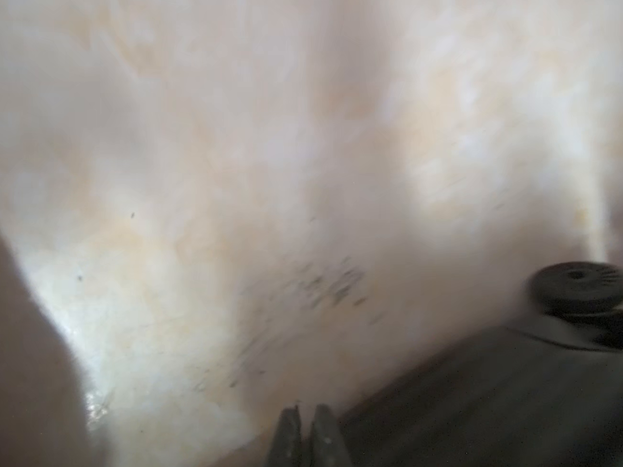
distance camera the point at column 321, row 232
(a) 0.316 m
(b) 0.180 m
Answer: (b) 0.180 m
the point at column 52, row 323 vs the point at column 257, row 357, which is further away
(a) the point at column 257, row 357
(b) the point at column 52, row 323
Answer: (a) the point at column 257, row 357
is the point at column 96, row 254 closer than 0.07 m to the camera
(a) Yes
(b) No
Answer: (b) No
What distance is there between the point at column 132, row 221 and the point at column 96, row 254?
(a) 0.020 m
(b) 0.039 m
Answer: (a) 0.020 m
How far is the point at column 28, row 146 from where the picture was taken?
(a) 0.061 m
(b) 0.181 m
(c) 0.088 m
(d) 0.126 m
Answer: (d) 0.126 m
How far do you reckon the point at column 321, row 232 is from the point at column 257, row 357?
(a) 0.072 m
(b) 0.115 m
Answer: (a) 0.072 m
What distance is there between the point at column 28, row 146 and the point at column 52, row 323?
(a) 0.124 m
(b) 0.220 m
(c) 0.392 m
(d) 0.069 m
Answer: (d) 0.069 m
